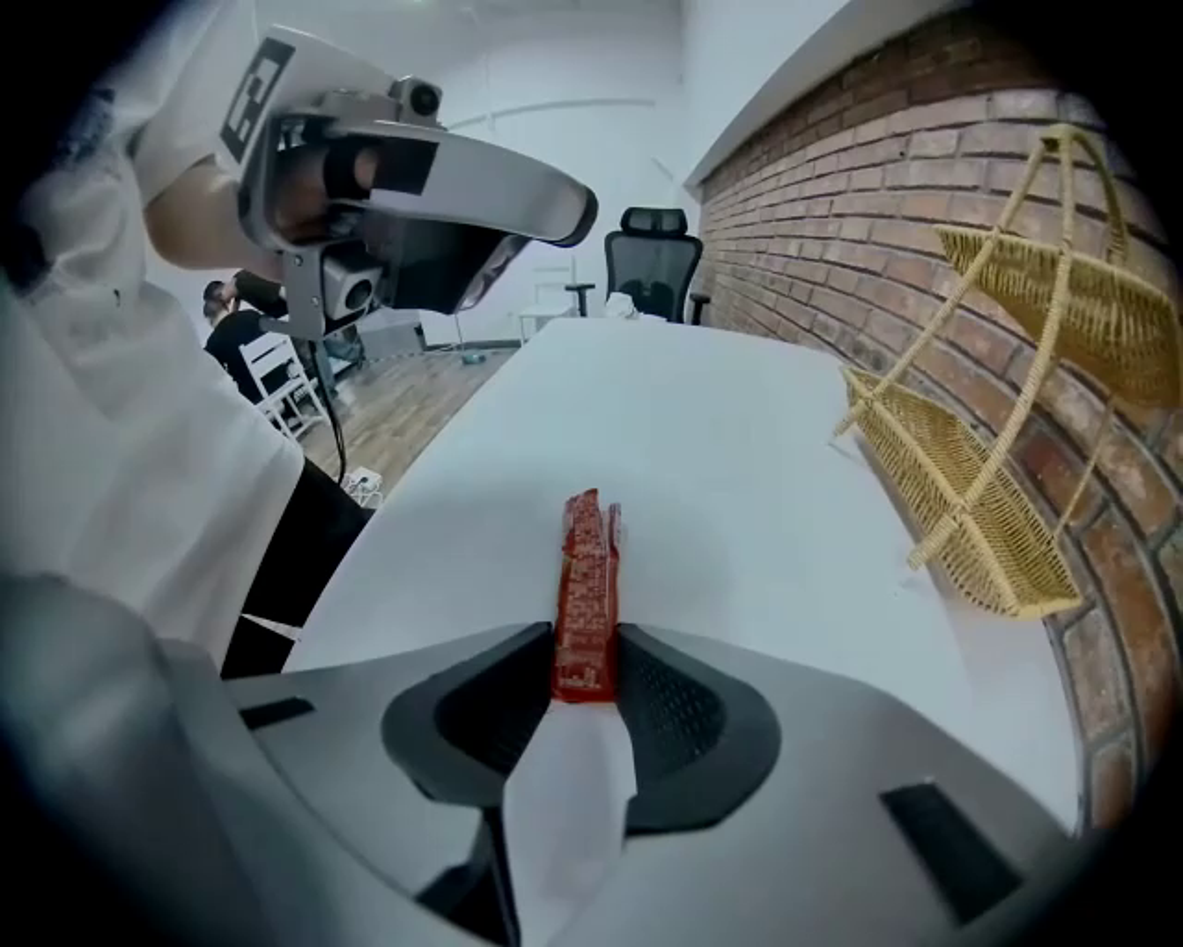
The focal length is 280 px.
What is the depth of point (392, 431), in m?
1.526
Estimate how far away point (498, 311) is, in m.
2.220
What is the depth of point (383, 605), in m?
0.116
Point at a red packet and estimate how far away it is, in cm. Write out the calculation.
Position in the image: (586, 594)
Edge pixels: (583, 704), (590, 489)
Span in pixels = √((590 - 583)² + (704 - 489)²) = 215 px
Real span ≈ 9.2 cm
Depth = focal length × real span / span in pixels = 280 × 9.2 / 215 = 12.0 cm
